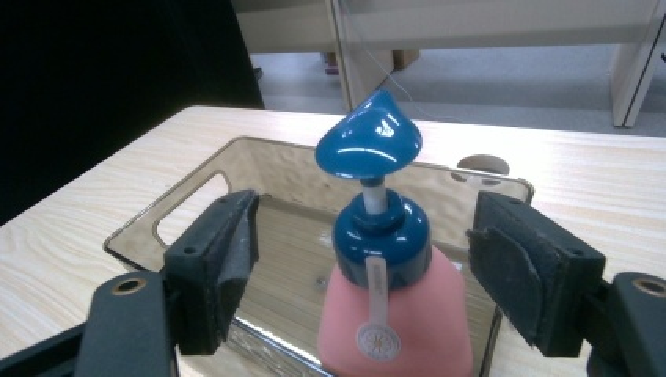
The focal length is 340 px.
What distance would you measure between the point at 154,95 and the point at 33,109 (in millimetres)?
389

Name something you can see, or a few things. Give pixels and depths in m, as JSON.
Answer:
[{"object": "pink pump bottle", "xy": [398, 313], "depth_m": 0.128}]

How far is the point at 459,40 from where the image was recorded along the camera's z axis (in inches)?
56.31

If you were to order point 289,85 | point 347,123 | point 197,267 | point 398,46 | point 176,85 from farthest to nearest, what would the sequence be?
point 289,85 > point 398,46 > point 176,85 > point 347,123 > point 197,267

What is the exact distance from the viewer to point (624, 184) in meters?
0.29

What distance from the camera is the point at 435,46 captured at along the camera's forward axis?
4.905 ft

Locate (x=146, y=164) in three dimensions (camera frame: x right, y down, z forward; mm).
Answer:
(-274, -36, 502)

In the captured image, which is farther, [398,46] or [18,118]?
[398,46]

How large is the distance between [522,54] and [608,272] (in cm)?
217.1

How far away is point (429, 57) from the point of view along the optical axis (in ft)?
7.36

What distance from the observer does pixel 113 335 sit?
0.05 metres

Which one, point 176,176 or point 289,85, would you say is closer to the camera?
point 176,176

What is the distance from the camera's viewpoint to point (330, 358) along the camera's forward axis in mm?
149

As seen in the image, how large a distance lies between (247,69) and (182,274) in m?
1.38

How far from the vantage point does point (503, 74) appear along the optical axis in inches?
72.89

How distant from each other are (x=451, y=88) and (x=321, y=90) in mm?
809

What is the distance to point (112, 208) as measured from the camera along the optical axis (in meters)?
0.43

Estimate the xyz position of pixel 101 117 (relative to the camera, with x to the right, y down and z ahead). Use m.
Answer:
(-0.691, -0.213, 1.013)
